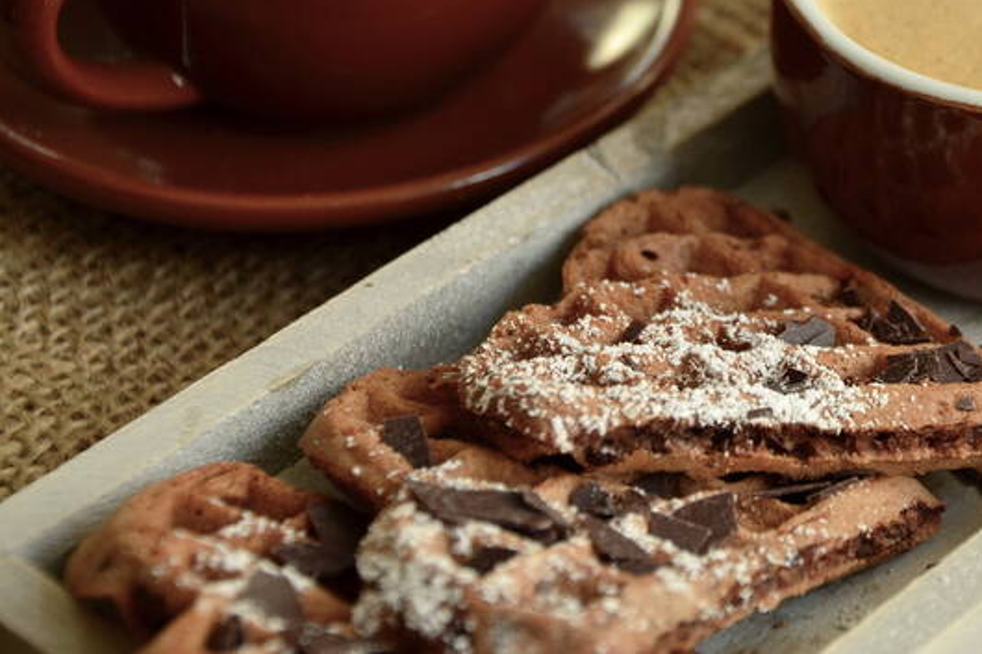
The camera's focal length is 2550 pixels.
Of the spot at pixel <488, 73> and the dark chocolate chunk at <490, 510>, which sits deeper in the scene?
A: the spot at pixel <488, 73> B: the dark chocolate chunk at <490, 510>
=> A
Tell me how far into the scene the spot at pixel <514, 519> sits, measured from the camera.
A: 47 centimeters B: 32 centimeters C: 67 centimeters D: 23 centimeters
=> B
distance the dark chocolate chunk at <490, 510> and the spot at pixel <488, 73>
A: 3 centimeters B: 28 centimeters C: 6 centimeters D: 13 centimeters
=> D
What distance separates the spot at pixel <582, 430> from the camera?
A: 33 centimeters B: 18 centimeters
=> A
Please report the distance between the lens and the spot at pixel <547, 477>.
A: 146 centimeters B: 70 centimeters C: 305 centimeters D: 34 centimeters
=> D
